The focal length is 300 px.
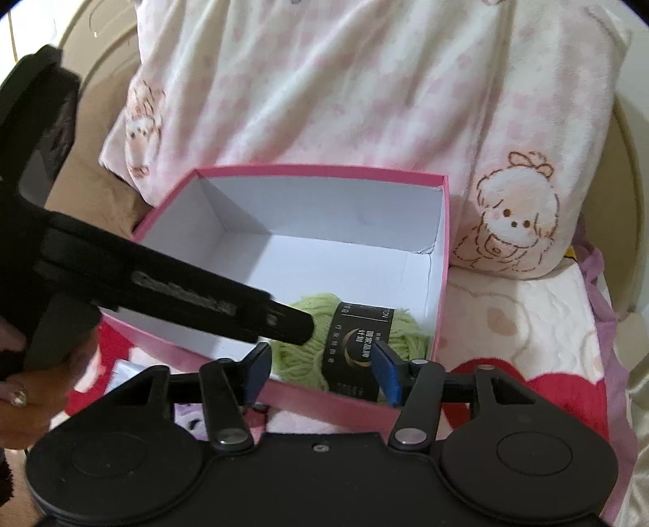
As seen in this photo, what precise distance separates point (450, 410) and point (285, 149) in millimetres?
310

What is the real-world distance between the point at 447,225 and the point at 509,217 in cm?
9.8

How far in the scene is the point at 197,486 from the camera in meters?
0.042

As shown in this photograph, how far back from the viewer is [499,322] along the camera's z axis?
26.5cm

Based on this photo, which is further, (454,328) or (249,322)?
(454,328)

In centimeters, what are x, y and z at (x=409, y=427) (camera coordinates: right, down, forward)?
(2.0, 3.3, 6.0)

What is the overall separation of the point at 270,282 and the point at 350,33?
0.287 meters

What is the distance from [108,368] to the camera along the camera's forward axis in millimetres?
309

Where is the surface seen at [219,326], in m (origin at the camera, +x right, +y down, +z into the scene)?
(-0.035, 0.016, 0.100)

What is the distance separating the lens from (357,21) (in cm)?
20.9

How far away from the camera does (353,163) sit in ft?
0.980

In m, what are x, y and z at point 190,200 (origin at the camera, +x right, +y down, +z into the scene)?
(-0.159, -0.100, 0.342)

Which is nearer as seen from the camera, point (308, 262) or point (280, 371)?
point (280, 371)

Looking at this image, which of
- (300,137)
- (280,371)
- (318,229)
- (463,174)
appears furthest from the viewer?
(318,229)

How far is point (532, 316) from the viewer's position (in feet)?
0.846

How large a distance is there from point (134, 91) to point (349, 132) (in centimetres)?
30.4

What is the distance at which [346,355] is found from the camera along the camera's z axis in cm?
20.3

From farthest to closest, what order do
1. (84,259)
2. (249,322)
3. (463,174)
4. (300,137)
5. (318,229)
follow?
(318,229) → (300,137) → (463,174) → (249,322) → (84,259)

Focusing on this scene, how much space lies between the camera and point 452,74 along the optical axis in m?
0.209

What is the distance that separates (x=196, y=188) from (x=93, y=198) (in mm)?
264

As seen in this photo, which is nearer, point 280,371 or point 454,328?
point 280,371

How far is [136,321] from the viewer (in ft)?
0.931

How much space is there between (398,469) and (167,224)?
34.3 centimetres
